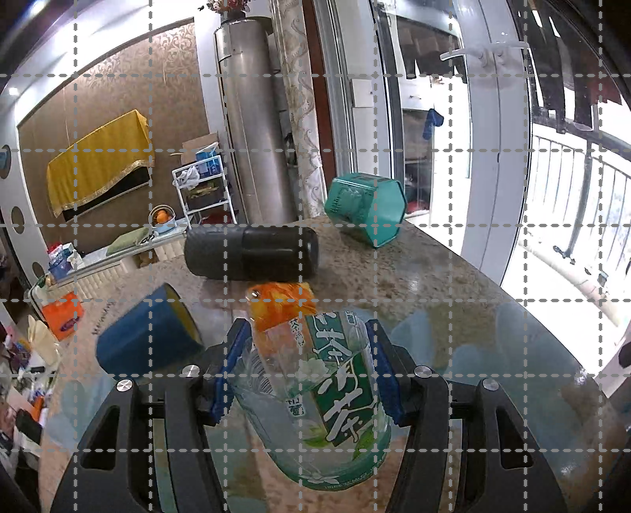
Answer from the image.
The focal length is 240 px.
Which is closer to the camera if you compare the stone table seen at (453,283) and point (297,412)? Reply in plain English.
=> That's point (297,412).
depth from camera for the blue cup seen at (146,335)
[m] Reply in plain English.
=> Roughly 0.181 metres.
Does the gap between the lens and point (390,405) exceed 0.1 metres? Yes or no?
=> no
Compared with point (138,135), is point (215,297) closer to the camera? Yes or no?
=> yes
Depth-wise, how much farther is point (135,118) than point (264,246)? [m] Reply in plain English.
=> Depth difference is 0.887 metres.
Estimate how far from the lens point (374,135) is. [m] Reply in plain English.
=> Around 1.399 metres.
